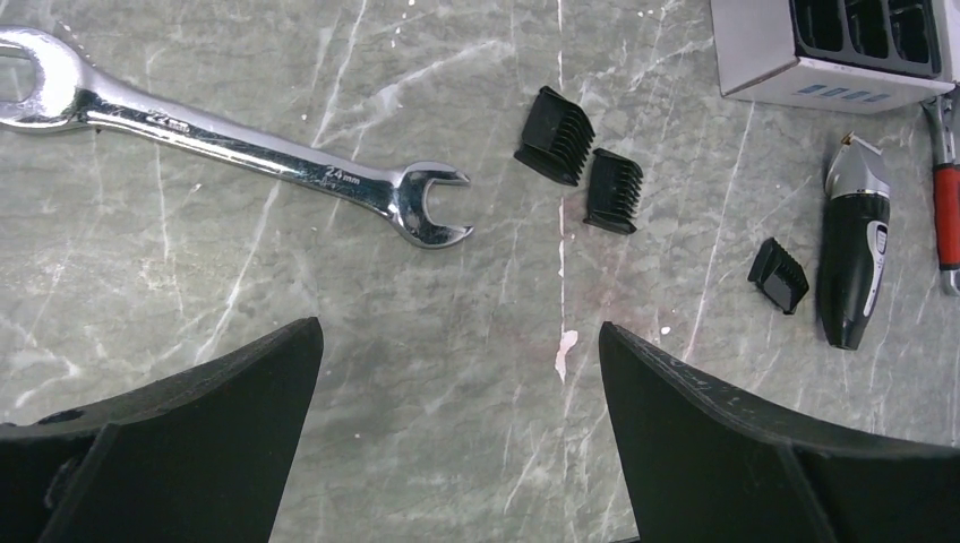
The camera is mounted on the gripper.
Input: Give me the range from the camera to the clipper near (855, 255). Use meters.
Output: 0.379 meters.
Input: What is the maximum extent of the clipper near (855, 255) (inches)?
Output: 6.9 inches.
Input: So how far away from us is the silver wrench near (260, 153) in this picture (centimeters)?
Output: 23.5 centimeters.
